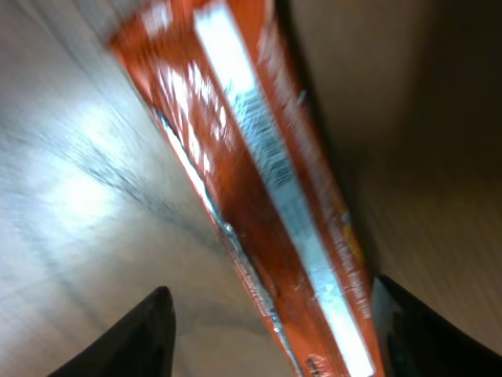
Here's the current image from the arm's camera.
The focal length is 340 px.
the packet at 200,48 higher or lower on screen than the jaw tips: higher
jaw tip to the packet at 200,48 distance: 7.6 cm
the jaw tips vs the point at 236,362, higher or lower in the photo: higher
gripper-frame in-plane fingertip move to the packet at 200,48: left: 1.8 cm; up: 6.7 cm
